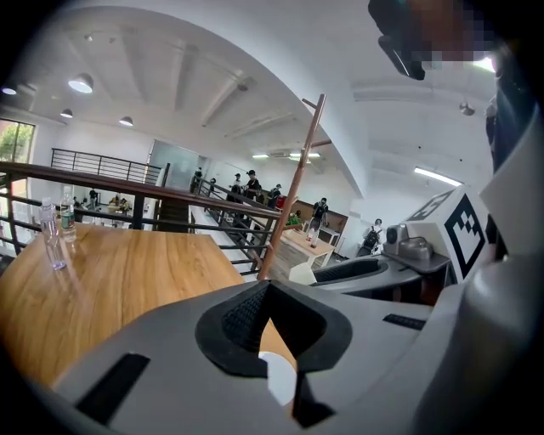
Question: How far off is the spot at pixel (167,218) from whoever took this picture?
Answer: 3.67 m

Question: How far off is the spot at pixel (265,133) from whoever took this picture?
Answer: 4.09 m

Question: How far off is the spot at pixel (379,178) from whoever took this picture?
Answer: 3.22 m

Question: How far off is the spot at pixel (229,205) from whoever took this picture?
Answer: 0.97 m

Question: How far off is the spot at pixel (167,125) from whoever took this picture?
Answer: 3.49 m

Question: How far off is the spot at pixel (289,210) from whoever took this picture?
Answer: 0.54 m

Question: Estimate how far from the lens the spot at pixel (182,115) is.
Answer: 3.66 m

